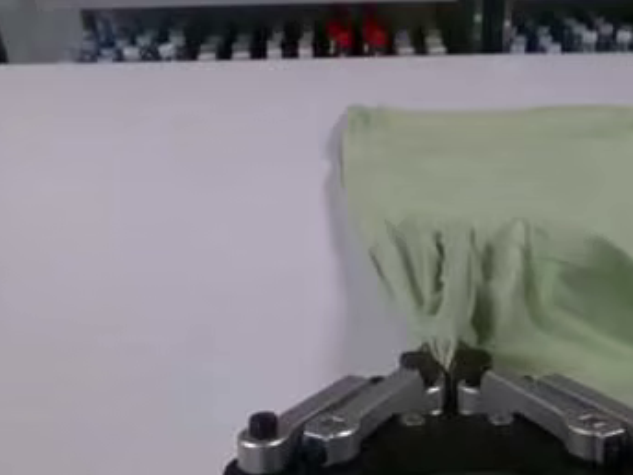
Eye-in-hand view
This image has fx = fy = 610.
Operator: How far does point (280, 37) lie from the point of view of this shot in mm? Just the number.
Robot: 1414
Operator: point (297, 358) or point (177, 13) nearer to camera
Robot: point (297, 358)
Operator: I need the actual distance from point (297, 358) to point (532, 190), not the on-screen one. (in mm) Just the number.
Robot: 204
